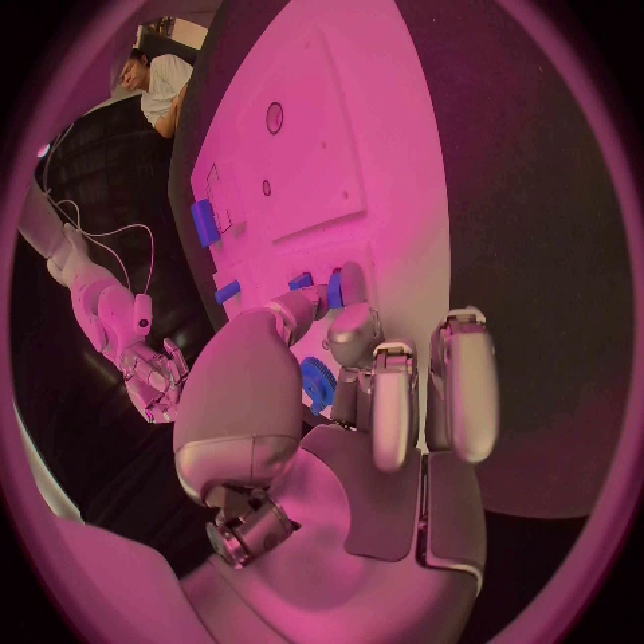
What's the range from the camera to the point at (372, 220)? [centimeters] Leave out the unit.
11.5
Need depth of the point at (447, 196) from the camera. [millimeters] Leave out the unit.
82
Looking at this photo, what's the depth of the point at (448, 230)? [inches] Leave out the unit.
3.5
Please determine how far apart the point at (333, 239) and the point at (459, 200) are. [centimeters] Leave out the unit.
9.3
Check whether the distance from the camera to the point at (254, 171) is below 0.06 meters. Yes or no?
no
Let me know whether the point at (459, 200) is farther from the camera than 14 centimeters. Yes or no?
no
